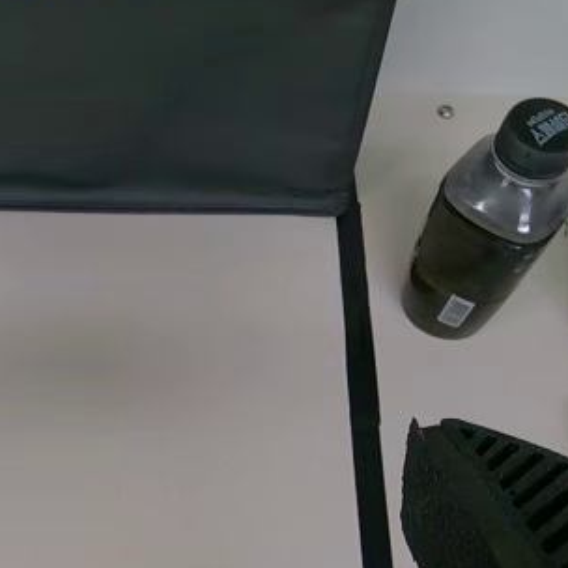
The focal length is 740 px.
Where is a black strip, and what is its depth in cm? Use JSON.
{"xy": [355, 294], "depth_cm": 51.7}
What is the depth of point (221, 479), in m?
0.46
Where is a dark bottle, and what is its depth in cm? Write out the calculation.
Position in the image: (509, 195)
Opposite edges: (444, 180), (541, 253)
Size in pixels = √((541 − 444)² + (253 − 180)²) = 121 px
Actual size ≈ 6.8 cm
Distance from the camera = focal length × actual size / size in pixels = 740 × 6.8 / 121 = 41.6 cm
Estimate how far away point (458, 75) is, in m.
0.59
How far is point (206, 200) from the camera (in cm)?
53.7
